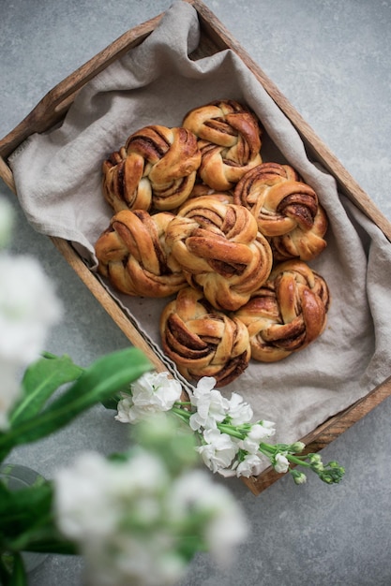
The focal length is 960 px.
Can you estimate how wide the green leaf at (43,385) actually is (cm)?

2.3 cm.

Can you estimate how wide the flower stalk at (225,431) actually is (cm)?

6.7 cm.

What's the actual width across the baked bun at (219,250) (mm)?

85 mm.

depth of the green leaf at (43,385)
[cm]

62.8 cm.

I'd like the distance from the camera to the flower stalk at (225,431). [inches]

32.7 in.

